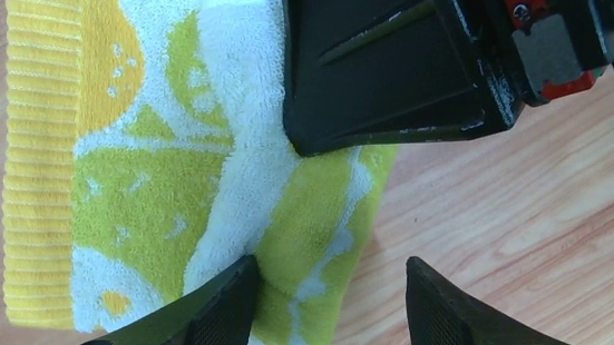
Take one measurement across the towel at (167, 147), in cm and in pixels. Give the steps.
True size ≈ 12.2 cm
Edge pixels: (8, 139), (393, 160)
Apparent size = √((393 − 8)² + (160 − 139)²) = 386 px
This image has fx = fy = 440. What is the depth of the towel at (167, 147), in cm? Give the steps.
Distance = focal length × true size ÷ apparent size = 440 × 12.2 ÷ 386 = 13.9 cm
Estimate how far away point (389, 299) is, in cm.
17.6
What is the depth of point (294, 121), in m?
0.130
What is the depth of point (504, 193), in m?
0.173
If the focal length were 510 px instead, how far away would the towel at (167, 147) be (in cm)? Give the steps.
Distance = focal length × true size ÷ apparent size = 510 × 12.2 ÷ 386 = 16.1 cm
